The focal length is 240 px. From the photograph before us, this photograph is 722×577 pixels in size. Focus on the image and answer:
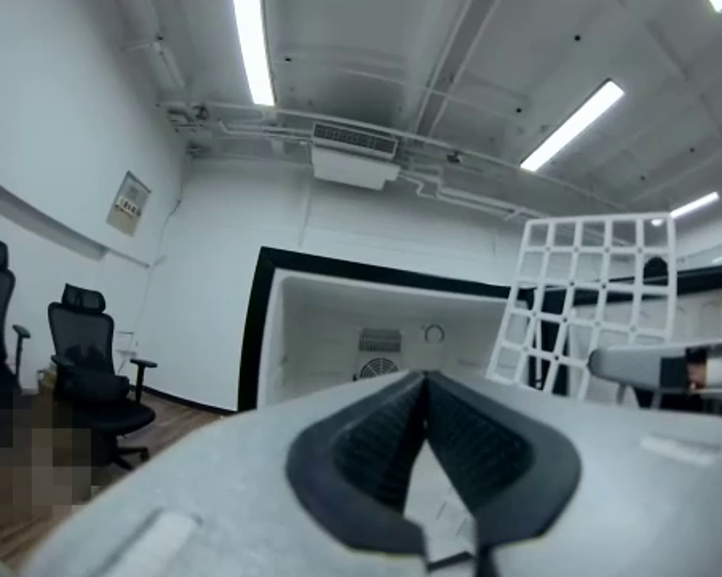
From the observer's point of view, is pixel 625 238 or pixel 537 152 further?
pixel 625 238

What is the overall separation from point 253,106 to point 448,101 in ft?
6.46

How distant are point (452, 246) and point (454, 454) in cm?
319.5

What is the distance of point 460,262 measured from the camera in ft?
9.77

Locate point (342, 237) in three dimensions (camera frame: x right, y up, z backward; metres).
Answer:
(-0.231, 0.610, -2.881)

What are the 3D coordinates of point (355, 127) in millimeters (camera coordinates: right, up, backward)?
(-114, 1613, -2125)

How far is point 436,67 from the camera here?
4.912 ft

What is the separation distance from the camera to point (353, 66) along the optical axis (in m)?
1.76

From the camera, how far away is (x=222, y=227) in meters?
2.77

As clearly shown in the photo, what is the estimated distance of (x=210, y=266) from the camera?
2.71 meters

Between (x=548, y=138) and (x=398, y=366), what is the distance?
241.7cm

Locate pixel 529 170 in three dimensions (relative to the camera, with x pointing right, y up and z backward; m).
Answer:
(1.766, 1.247, -1.962)

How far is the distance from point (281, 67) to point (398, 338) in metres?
2.80

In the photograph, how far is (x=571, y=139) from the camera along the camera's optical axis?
1.39 metres

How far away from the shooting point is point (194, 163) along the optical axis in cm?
280.9

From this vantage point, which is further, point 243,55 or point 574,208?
point 574,208

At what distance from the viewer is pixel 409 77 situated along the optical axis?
1.77 metres

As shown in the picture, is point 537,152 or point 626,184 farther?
point 626,184

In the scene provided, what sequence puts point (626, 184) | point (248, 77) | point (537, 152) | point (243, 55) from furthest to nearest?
point (626, 184) > point (537, 152) > point (248, 77) > point (243, 55)

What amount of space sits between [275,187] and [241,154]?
0.70m

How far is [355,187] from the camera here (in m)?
2.97

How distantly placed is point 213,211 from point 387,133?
90.06 inches

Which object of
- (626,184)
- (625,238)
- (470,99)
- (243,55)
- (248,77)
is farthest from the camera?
(625,238)
